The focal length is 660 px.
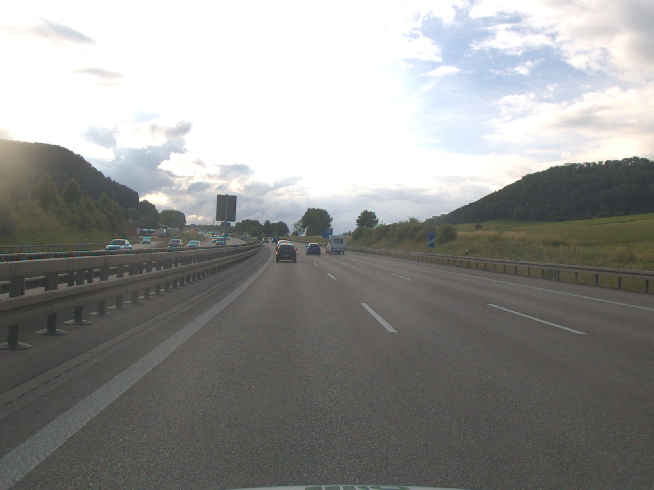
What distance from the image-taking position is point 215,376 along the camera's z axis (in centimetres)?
749

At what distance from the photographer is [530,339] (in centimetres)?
1085

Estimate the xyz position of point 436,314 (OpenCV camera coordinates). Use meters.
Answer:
(2.43, 1.46, 14.69)

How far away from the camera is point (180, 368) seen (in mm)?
7972

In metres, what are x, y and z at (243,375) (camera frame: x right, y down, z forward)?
(-0.96, 1.43, 7.61)

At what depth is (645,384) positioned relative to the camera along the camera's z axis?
7.45 meters

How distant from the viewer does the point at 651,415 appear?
19.9ft

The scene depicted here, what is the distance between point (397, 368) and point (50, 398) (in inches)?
156

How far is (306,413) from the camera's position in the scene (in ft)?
19.4

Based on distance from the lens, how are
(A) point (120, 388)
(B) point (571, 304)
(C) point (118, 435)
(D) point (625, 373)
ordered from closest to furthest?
(C) point (118, 435), (A) point (120, 388), (D) point (625, 373), (B) point (571, 304)

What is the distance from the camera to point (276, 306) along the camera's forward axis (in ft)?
52.2

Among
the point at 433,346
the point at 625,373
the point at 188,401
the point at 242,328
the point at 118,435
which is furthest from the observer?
the point at 242,328

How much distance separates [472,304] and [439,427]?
473 inches

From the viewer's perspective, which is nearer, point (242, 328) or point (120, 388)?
point (120, 388)

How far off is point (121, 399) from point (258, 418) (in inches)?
59.4

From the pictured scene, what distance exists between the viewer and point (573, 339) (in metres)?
10.9

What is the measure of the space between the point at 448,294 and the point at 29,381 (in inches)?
594

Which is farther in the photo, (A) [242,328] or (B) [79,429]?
(A) [242,328]

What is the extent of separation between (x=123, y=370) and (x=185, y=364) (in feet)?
2.54

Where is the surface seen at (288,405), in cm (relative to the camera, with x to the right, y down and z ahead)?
(-36, 146, 629)

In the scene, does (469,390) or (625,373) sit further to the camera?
(625,373)

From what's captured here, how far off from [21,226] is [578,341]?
70.8m

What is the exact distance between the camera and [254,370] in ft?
25.9
